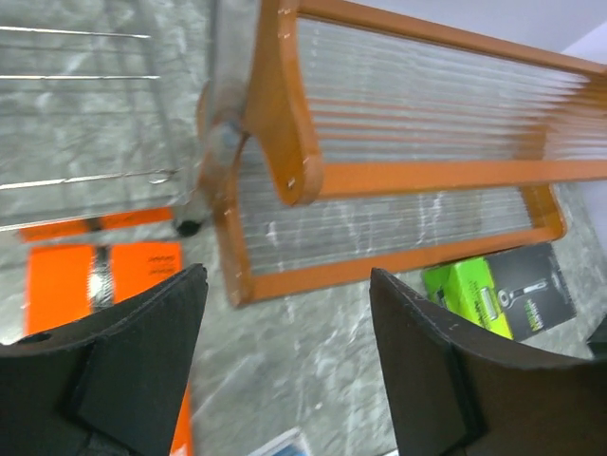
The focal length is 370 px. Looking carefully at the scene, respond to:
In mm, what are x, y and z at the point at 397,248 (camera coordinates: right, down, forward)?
(109, 21, 423)

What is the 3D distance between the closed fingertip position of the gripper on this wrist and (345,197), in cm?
8.1

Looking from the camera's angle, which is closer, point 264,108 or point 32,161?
point 264,108

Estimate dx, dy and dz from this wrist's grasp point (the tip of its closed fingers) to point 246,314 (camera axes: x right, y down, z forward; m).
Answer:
(-0.043, 0.057, 0.177)

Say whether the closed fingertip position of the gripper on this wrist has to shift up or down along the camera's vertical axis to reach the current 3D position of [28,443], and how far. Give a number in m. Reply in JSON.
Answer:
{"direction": "down", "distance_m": 0.017}

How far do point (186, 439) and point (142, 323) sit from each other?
0.698 feet

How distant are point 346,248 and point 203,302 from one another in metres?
0.259

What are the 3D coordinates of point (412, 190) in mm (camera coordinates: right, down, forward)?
(70, -25, 235)

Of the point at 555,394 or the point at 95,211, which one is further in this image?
the point at 95,211

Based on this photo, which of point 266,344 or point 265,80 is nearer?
point 265,80

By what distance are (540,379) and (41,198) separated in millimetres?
333

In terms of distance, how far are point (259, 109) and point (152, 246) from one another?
0.139m

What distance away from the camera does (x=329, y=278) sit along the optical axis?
0.347 m

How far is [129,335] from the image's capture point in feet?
0.278

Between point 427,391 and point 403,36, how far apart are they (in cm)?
28.2

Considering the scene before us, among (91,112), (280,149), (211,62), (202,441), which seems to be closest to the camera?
(211,62)

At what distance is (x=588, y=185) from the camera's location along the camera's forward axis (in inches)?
26.66

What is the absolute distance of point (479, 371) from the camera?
58 millimetres

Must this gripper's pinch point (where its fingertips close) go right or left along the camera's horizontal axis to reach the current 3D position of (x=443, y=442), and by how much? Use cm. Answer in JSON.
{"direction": "right", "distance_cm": 3.4}

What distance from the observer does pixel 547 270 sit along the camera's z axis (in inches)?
17.71

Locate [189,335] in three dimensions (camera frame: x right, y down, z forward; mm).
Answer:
(-39, 36, 128)

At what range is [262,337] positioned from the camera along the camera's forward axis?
327mm

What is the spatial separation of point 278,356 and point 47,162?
24.7 cm

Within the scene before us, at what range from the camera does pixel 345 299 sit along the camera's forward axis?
0.376m

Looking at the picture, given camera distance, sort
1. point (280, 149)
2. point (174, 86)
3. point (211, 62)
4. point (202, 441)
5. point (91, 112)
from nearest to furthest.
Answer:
point (211, 62)
point (280, 149)
point (202, 441)
point (91, 112)
point (174, 86)

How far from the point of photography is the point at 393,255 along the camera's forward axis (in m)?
0.396

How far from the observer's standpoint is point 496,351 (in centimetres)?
6.8
